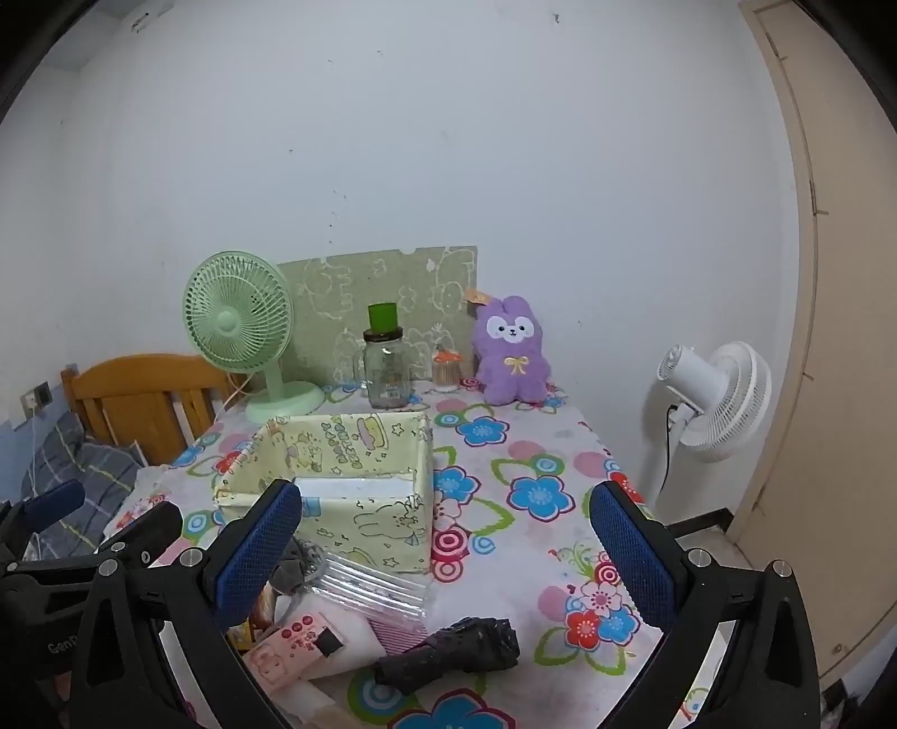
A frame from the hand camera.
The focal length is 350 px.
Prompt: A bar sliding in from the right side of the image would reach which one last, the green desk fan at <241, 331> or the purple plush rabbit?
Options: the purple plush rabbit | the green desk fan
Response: the green desk fan

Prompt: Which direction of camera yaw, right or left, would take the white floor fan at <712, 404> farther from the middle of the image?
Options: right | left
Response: left

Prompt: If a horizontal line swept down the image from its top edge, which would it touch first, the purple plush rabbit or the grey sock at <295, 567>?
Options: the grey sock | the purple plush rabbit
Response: the purple plush rabbit

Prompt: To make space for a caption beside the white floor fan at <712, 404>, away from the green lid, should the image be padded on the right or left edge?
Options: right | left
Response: right

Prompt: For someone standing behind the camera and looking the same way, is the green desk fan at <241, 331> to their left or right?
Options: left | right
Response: left

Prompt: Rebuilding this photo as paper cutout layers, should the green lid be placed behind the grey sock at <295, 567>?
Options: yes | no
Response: yes

